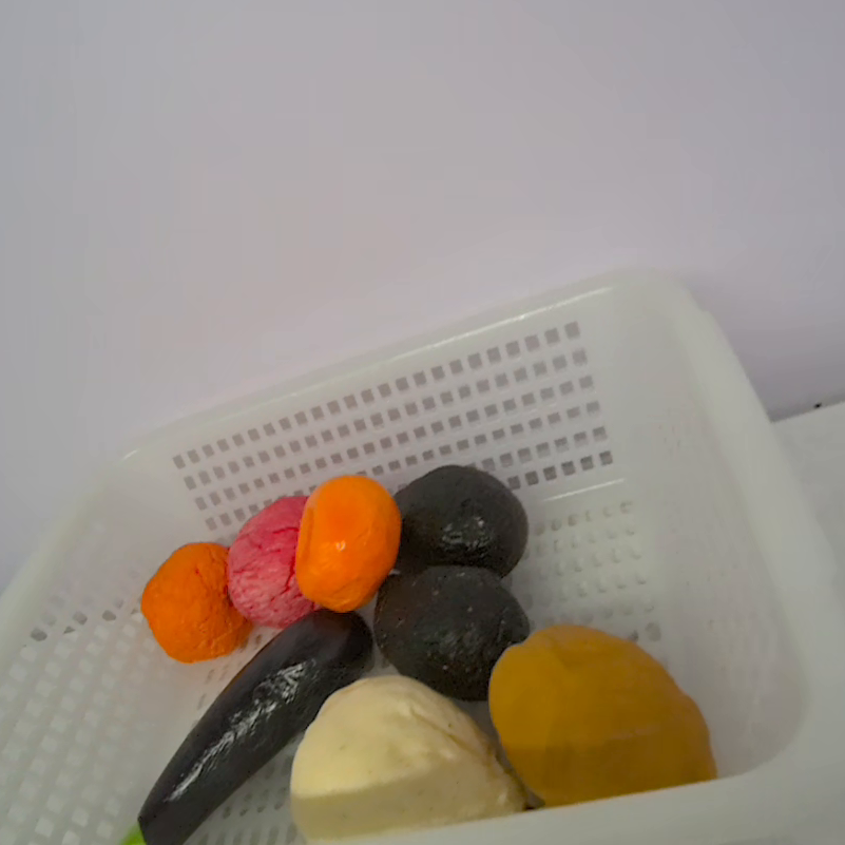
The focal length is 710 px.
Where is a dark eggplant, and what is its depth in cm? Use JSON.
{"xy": [313, 656], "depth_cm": 33.5}
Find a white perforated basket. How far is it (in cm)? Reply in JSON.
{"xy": [588, 392], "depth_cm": 37.6}
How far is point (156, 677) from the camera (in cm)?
39.7
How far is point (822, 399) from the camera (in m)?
0.404
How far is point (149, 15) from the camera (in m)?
0.311
